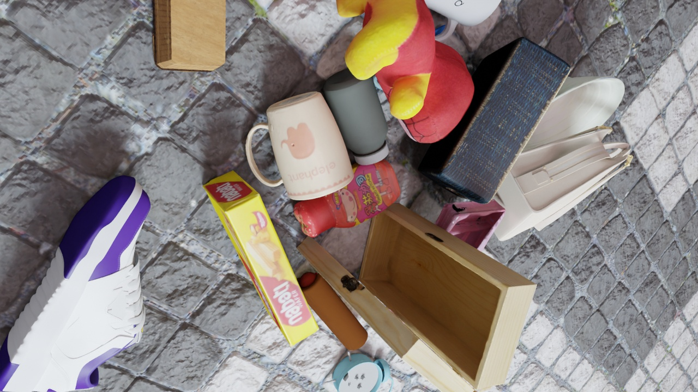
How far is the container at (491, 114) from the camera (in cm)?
63.1
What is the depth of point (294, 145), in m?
0.522
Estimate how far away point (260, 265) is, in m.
0.559
